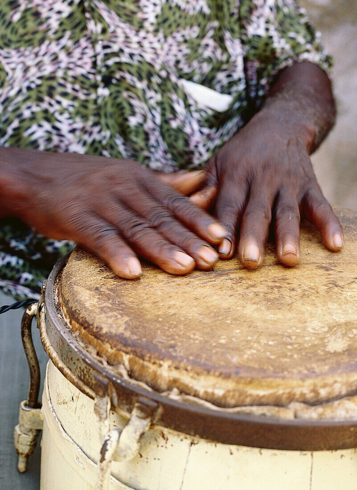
Query: The surface at (123, 408) and the surface at (224, 262): which is further from the camera?
Result: the surface at (224, 262)
Query: How much distance separates the camera from the drum tuning lug located at (31, 403) in m?
Result: 0.697 m
Query: Can you measure the surface at (224, 262) to the drum tuning lug located at (31, 403) in m?
Result: 0.232 m
Query: i need the depth for the surface at (10, 123)
(Unit: m)
Result: 0.877 m
Query: How far off is the surface at (39, 38) from whoever took this picture in m?
Result: 0.885 m
Query: If I drew a straight line from the surface at (123, 408) to the surface at (39, 38), how long would it be in m?
Result: 0.526 m
